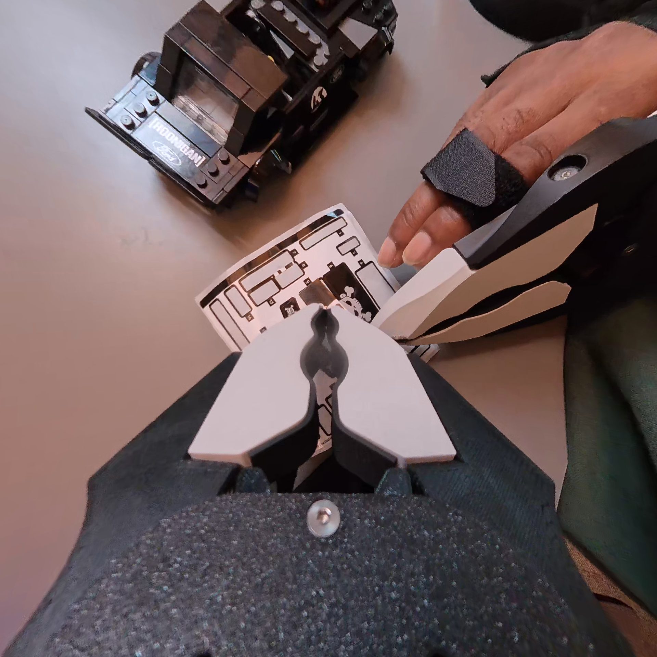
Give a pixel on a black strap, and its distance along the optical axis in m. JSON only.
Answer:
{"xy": [469, 170], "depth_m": 0.104}

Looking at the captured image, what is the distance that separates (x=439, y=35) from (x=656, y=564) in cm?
34.0

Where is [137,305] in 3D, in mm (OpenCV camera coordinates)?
(-101, -12, 146)

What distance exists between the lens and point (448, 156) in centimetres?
11.0

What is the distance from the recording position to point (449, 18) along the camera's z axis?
184 millimetres

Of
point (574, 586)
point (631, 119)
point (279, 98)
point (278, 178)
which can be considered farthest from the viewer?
point (278, 178)

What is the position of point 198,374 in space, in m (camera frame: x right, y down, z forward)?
(-0.070, 0.025, 0.149)

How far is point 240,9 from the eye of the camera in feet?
0.45

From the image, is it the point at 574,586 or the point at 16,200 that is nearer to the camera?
the point at 574,586

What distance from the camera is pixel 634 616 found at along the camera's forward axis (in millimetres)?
231

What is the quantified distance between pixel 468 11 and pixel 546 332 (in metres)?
0.22

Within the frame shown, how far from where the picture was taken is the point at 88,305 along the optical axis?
0.468 ft

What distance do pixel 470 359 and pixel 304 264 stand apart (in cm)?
11.9

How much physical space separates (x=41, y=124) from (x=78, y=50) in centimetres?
4.6

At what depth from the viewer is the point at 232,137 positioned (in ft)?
0.42

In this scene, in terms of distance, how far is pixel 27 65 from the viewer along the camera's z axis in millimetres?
144

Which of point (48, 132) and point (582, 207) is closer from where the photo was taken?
point (582, 207)

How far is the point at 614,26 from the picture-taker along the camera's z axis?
0.315ft
